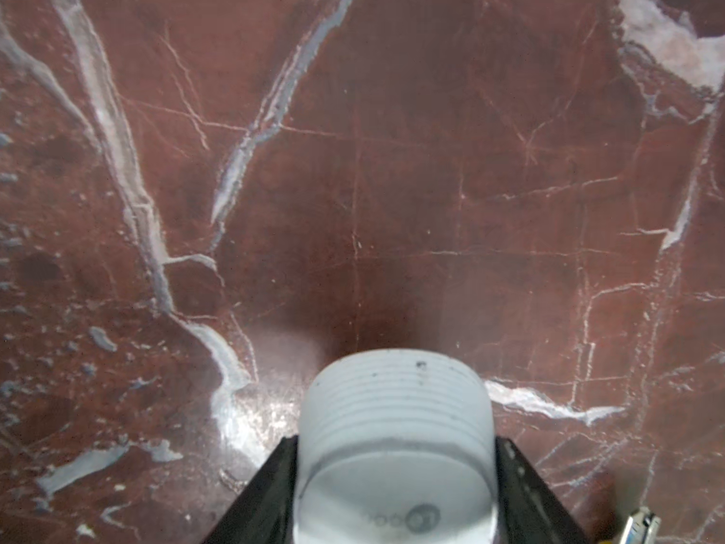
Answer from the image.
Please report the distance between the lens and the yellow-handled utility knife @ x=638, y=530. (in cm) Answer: 14.9 cm or so.
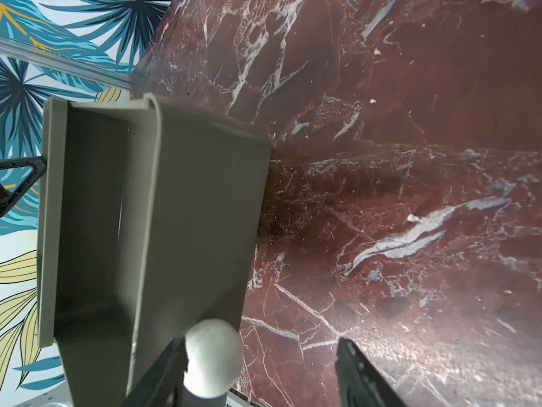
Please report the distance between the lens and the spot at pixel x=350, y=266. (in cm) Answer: 24.7 cm or so.
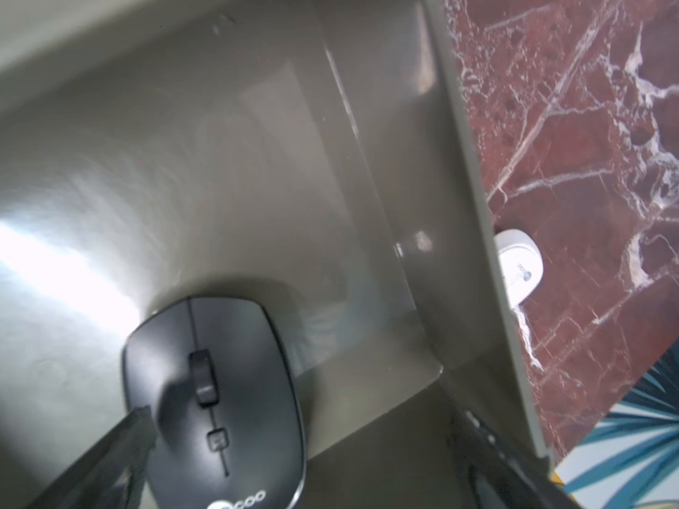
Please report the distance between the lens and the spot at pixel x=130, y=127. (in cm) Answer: 9.6 cm or so.
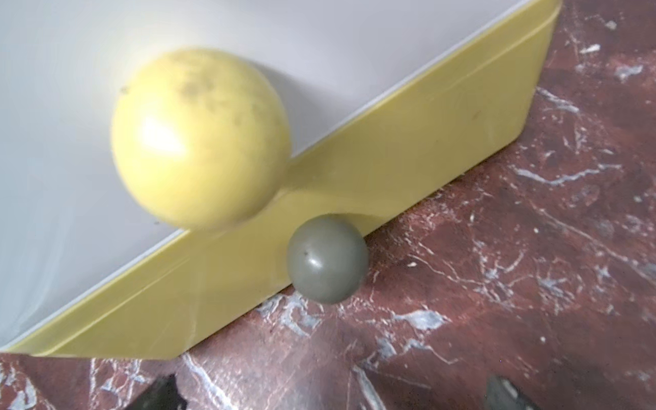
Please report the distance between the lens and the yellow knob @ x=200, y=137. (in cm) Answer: 4.7 cm or so.
